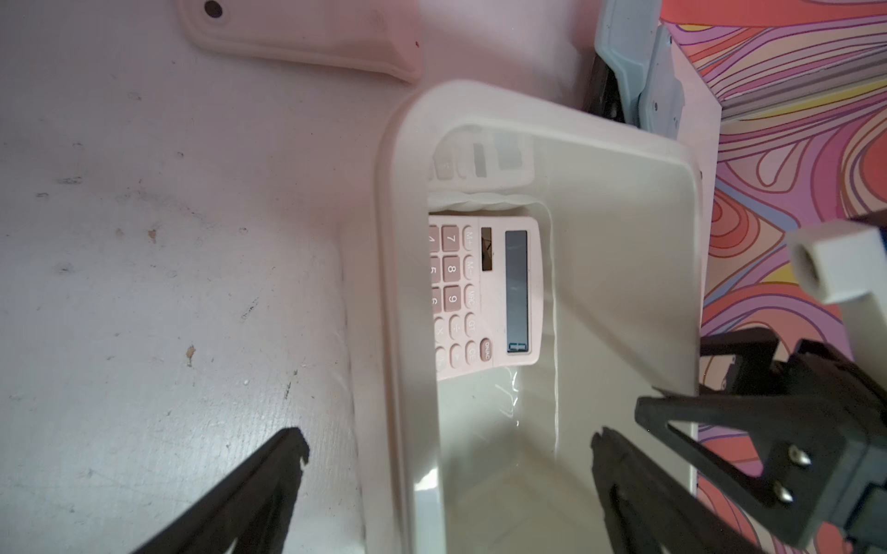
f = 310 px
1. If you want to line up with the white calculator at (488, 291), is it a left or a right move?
Going by the photo, right.
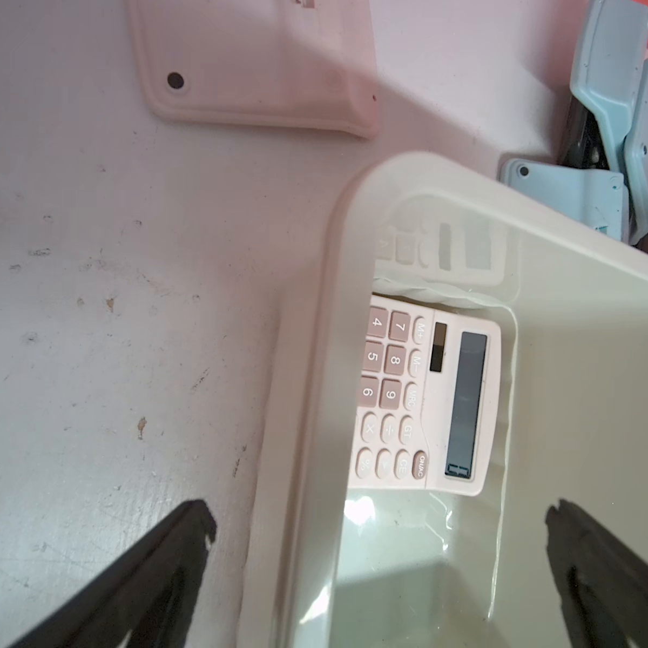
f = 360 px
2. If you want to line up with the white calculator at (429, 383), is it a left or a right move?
Going by the photo, right.
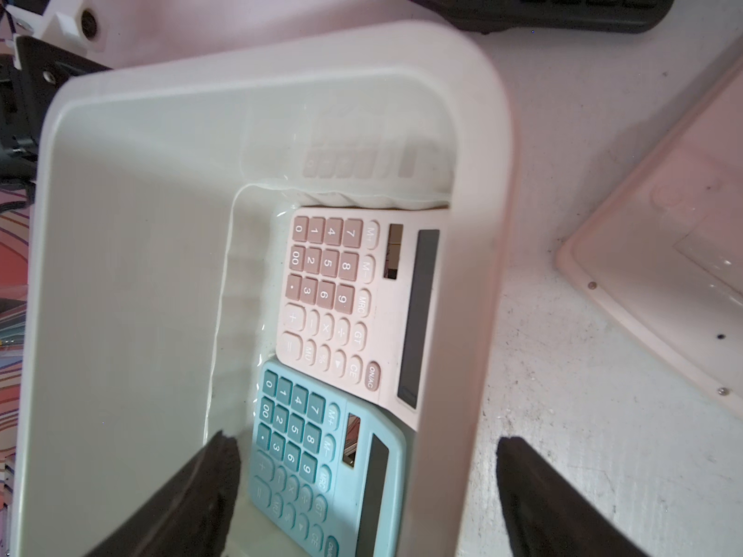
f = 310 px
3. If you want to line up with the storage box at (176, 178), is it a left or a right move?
Going by the photo, left.
